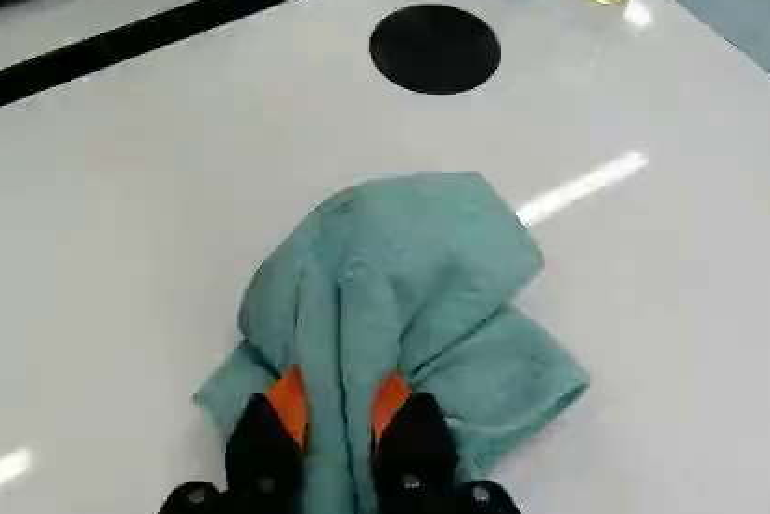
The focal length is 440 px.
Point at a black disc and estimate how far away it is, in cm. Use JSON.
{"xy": [436, 49], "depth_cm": 30.6}
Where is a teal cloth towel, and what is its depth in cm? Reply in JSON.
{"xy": [403, 271], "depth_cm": 17.1}
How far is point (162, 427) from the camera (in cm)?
20.6
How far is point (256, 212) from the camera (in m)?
0.26
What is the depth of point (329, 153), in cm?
27.2
